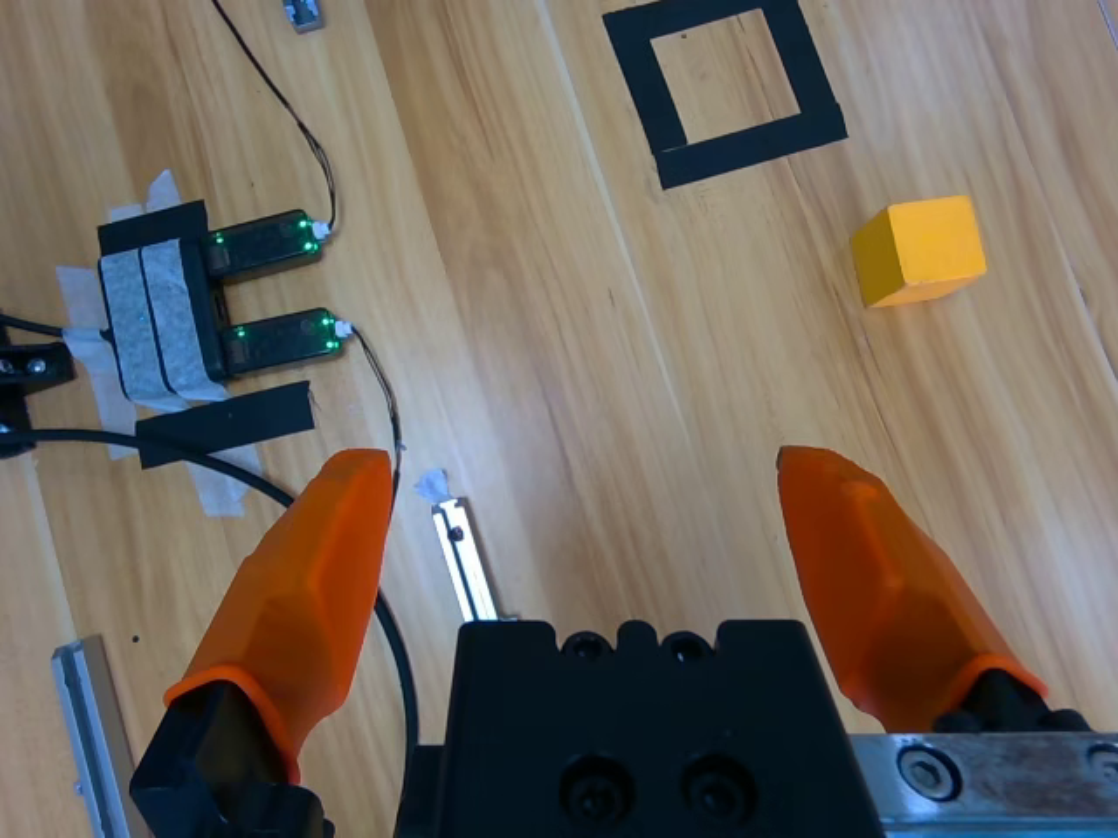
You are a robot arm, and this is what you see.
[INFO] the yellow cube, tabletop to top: 4.1 cm
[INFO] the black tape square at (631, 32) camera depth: 35.9 cm
